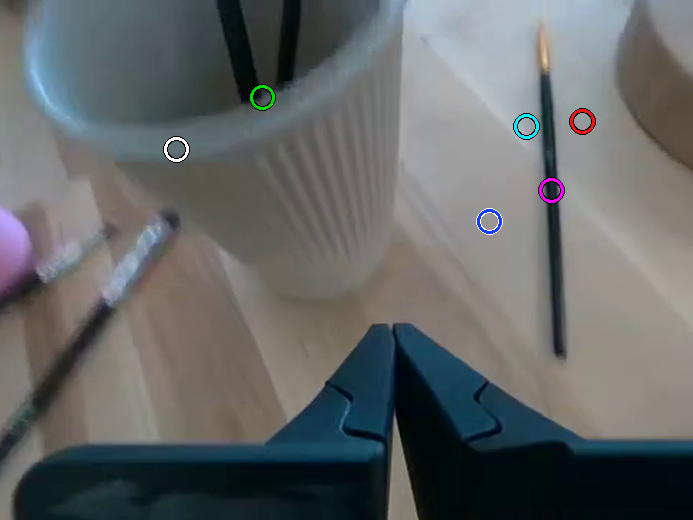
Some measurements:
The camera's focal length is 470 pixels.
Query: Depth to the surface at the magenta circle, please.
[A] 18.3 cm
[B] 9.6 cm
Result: A
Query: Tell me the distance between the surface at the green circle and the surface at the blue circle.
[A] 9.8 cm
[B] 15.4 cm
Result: A
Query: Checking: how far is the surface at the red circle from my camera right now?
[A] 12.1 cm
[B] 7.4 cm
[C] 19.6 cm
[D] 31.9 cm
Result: C
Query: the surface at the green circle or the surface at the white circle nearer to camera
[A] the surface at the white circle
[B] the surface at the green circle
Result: A
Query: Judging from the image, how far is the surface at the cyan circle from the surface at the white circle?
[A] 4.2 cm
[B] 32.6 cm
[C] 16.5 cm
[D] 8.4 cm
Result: C
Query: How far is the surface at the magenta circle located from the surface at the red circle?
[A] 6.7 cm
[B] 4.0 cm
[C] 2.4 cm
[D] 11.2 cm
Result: B
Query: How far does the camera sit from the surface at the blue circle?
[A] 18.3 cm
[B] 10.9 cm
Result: A
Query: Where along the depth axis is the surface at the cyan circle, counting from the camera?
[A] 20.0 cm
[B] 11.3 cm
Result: A
